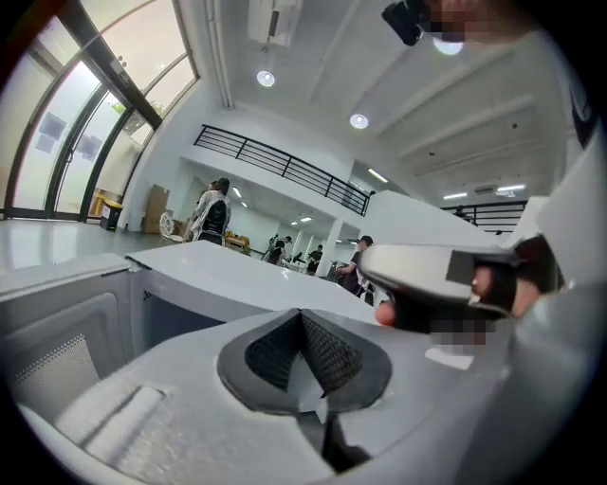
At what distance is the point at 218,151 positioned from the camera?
12.163ft

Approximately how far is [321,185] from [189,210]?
5354 mm

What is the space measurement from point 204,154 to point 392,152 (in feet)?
22.341

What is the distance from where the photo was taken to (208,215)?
5.109 feet

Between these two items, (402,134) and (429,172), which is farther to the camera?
(429,172)

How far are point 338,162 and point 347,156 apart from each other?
53.2 cm

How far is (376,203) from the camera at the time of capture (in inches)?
170.65

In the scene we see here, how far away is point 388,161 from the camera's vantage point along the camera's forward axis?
15.323ft

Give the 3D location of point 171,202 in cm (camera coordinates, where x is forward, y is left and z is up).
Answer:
(368.5, 434.0, 130.9)

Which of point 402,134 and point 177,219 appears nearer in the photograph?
point 402,134

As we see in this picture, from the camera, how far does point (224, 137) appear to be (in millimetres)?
3680

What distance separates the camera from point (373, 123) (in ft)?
12.329

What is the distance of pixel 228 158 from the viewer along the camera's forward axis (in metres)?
3.758

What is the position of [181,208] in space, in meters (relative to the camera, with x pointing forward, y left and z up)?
(4.398, 4.535, 1.235)

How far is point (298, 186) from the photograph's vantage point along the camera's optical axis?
168.99 inches

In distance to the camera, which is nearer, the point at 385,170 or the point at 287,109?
the point at 287,109

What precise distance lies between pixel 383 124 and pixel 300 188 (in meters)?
3.681

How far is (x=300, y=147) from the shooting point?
4.289 m

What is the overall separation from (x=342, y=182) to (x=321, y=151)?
132.9 centimetres

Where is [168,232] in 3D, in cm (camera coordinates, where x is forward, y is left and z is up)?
(192.8, 229.2, 15.4)

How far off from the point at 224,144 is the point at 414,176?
7.523m
